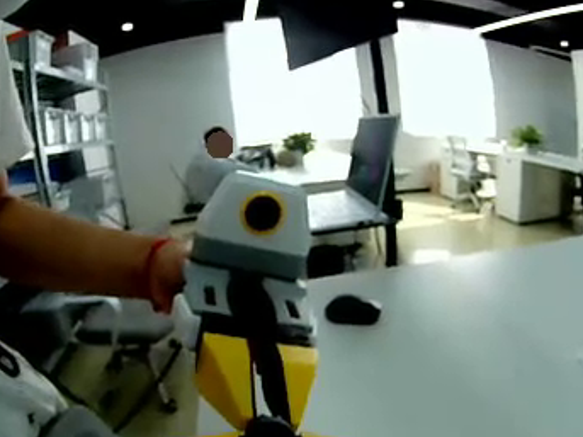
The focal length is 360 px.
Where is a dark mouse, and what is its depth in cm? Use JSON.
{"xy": [347, 310], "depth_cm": 61.3}
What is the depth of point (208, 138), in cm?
344.7
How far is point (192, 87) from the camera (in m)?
3.85
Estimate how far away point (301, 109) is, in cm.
401.2
